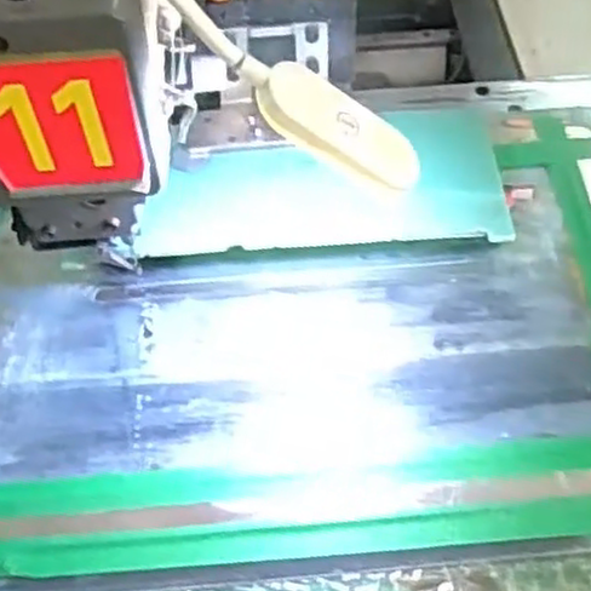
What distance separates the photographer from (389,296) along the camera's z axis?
0.524 metres

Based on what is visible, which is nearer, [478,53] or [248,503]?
[248,503]

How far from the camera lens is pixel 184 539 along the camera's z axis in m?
0.451

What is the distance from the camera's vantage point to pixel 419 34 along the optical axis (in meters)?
0.688

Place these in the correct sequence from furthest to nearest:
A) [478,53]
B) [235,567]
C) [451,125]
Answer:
[478,53] → [451,125] → [235,567]

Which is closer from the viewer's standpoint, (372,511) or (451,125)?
(372,511)

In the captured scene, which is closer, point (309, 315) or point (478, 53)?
point (309, 315)

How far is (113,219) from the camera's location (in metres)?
0.436

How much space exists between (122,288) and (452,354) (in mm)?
200

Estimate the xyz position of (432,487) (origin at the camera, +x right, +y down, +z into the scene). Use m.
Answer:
(0.071, 0.099, 0.457)

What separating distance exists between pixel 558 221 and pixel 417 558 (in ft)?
0.777

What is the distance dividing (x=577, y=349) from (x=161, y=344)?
0.780 feet

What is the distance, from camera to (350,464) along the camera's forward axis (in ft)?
1.537

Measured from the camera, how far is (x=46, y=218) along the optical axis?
43.7 cm

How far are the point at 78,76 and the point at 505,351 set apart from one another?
0.283 meters

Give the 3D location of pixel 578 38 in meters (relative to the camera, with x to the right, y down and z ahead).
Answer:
(0.218, -0.198, 0.676)

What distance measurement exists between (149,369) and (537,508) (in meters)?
0.223

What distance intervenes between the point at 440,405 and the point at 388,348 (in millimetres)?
45

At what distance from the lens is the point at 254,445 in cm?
47.7

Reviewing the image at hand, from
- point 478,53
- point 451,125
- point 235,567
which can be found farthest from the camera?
point 478,53

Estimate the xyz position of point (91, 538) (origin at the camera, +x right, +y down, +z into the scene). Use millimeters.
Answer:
(-104, 124, 452)

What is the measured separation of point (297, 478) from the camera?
1.529 ft

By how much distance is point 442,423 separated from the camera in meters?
0.477
